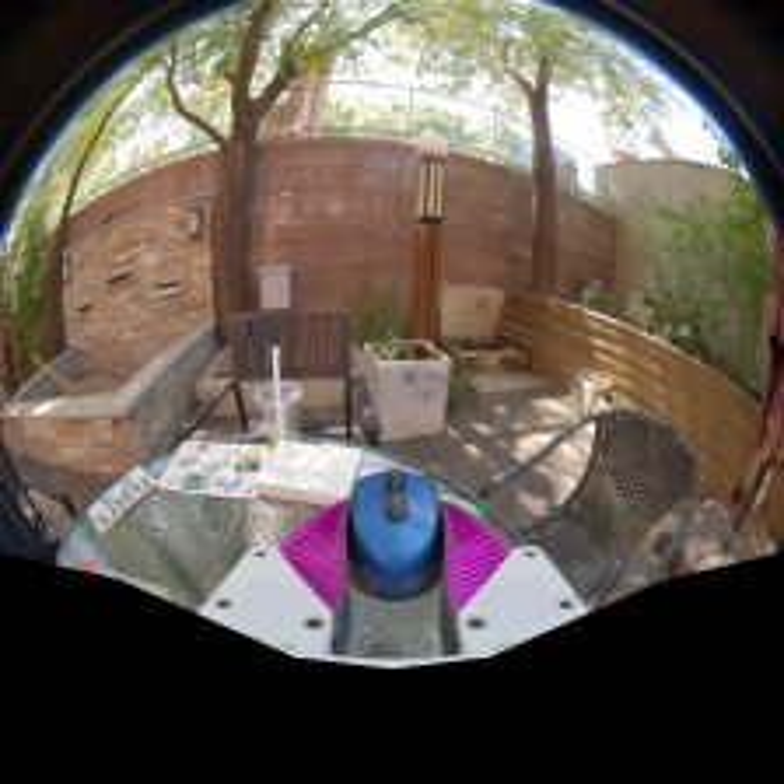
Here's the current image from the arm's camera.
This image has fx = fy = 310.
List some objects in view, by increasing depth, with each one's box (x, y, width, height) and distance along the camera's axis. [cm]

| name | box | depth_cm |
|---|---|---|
| printed paper menu | [158, 441, 112, 56] | 46.8 |
| clear plastic cup | [256, 382, 45, 66] | 54.3 |
| black wicker chair | [480, 410, 220, 199] | 63.8 |
| brown slatted chair | [178, 312, 204, 132] | 113.5 |
| wooden lamp post | [410, 133, 38, 210] | 164.0 |
| white square planter | [364, 340, 88, 101] | 177.1 |
| white square planter | [567, 374, 45, 46] | 219.1 |
| white wall box | [256, 266, 34, 46] | 282.6 |

